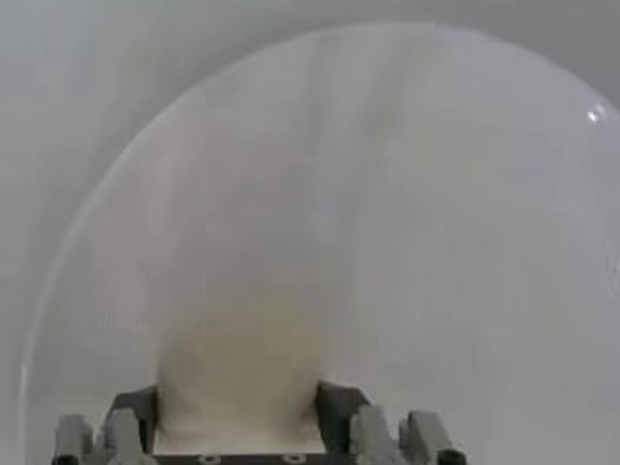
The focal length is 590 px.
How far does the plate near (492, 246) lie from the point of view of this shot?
27.7 cm
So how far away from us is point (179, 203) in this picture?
23.2 cm
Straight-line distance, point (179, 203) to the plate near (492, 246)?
14.1 cm
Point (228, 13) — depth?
25.1 cm
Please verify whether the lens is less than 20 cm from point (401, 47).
No
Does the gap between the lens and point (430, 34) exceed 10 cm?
Yes
